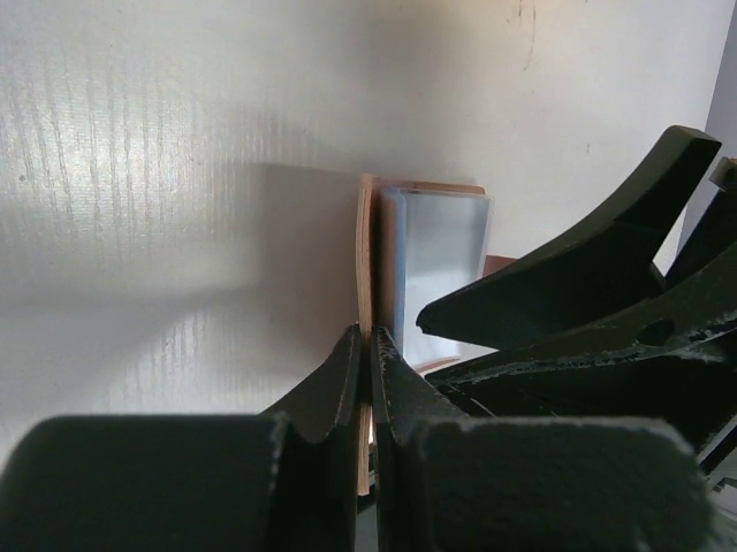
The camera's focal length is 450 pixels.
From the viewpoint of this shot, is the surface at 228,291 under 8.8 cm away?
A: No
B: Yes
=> A
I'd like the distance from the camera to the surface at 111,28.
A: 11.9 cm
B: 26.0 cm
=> A
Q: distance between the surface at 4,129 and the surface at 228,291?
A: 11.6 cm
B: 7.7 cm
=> B
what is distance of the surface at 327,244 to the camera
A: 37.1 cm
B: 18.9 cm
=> B
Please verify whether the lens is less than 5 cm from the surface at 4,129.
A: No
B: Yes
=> A
